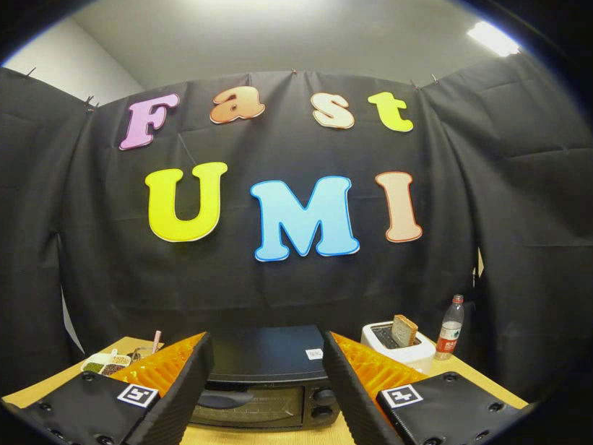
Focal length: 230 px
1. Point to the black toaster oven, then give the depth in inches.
(268, 380), 10.3 inches
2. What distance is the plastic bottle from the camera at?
19.1 inches
